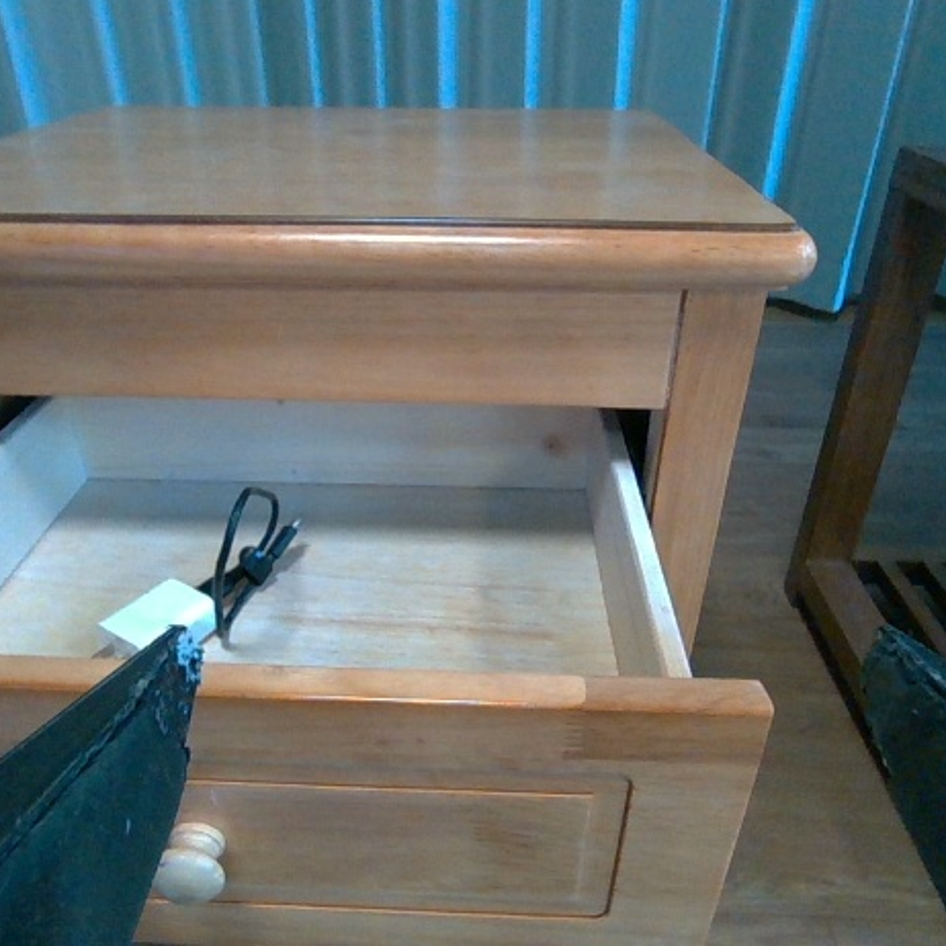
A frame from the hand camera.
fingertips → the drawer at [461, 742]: 6 in.
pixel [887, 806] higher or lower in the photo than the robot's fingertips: Lower.
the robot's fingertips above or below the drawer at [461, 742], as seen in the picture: Above.
